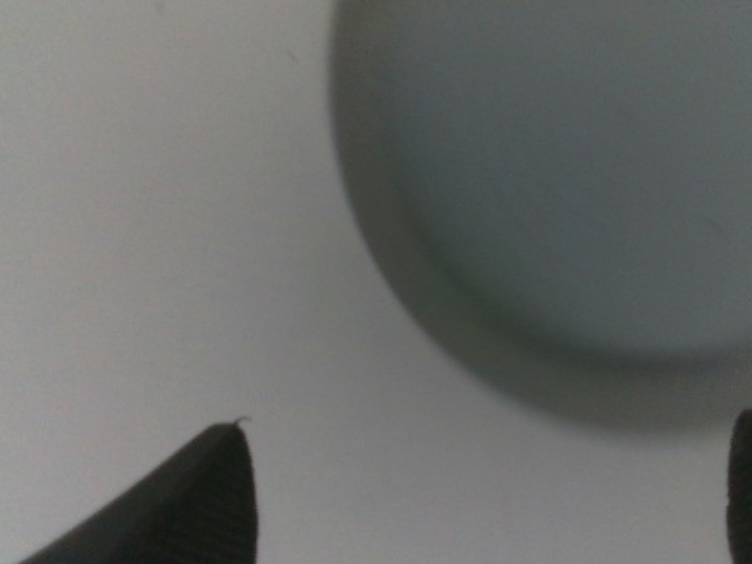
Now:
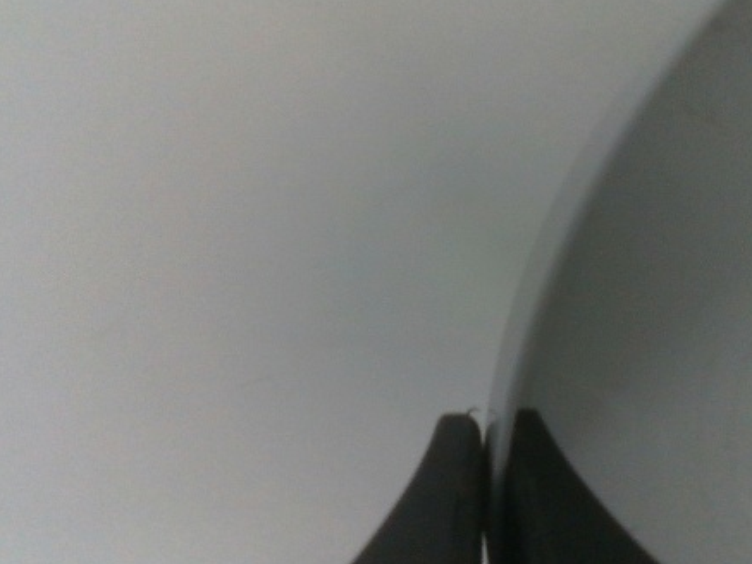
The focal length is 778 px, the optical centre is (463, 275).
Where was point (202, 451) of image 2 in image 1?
[210, 119]
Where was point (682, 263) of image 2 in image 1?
out of view
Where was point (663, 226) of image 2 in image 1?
out of view
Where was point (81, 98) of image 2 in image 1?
out of view
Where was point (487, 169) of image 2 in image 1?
out of view
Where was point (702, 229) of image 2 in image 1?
out of view
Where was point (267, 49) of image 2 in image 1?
out of view
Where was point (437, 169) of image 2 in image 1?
out of view
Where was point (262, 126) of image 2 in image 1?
out of view
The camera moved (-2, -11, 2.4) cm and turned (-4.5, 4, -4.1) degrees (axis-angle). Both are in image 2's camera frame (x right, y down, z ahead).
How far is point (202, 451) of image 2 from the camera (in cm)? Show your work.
Match in image 1: (210, 119)
Lens distortion: small
Corrected for the turn = (210, 119) rotated by (4.5, -4, 4.1) degrees = (157, 29)
Disparity in y = 29 - 451 = -422 px
Pixels from centre = 29 - 275 = -246 px
Depth = (focal length × move down - pixels from centre × move ahead) / disparity = (778 × (-11) - (-246) × 2.4) / (-422) = (-8558 - (-590.4)) / (-422) = -7967.6 / (-422) = 18.9 cm
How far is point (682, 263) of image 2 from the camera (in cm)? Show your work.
Match in image 1: out of view, so can't triangulate
Estimated depth ≈ 12.6 cm
